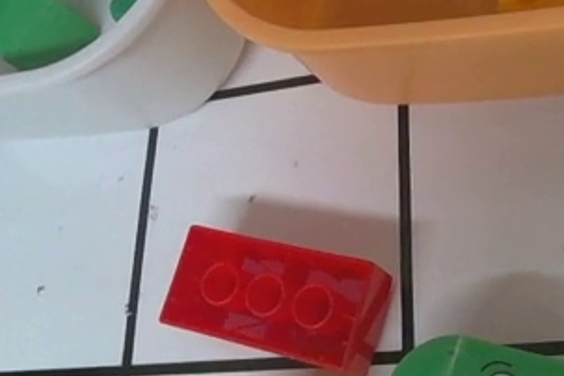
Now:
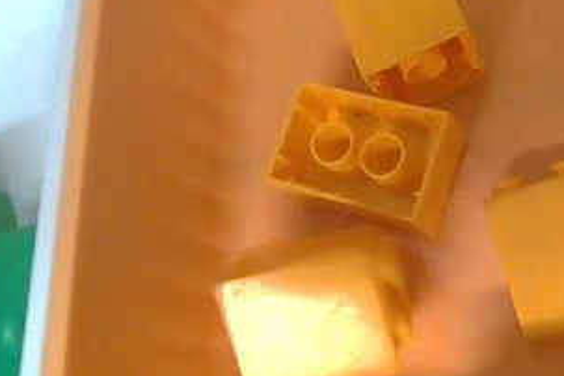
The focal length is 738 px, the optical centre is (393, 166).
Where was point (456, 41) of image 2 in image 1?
out of view
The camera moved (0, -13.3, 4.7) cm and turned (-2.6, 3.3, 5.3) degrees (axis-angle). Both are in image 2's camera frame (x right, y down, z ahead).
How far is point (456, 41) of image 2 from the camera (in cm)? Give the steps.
In image 1: out of view, so can't triangulate
Depth by eye ≈ 20.2 cm
